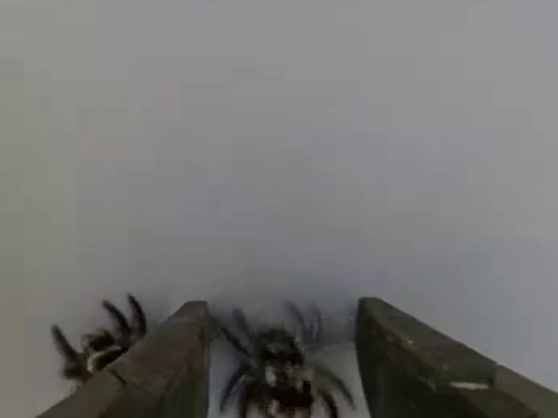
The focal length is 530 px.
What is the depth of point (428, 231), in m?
0.11
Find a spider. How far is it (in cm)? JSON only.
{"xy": [104, 343], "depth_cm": 11.2}
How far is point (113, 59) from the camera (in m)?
0.10
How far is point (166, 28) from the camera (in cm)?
10.5
